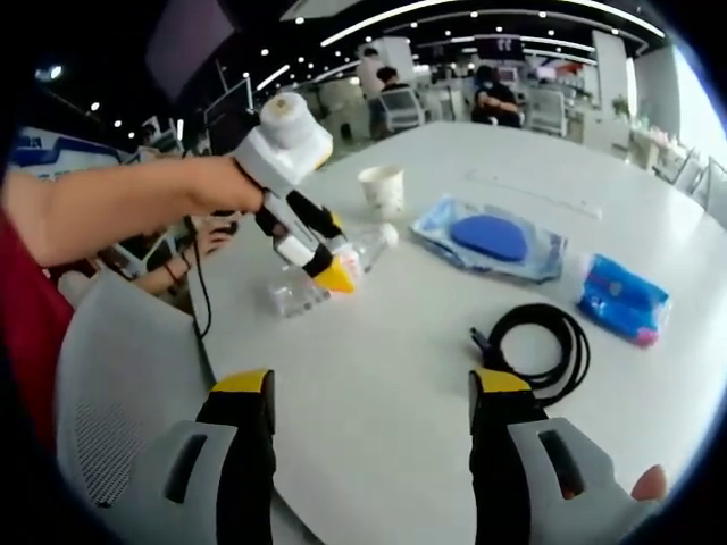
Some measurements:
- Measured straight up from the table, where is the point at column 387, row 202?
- 0.038 m
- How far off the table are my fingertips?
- 0.082 m
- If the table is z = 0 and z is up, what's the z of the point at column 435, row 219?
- 0.016 m
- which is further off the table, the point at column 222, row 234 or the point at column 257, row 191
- the point at column 257, row 191
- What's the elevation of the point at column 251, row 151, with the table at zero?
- 0.192 m
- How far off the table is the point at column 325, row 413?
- 0.000 m
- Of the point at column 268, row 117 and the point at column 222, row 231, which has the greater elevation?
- the point at column 268, row 117
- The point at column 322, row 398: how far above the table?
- 0.000 m
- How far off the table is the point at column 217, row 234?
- 0.030 m
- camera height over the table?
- 0.207 m
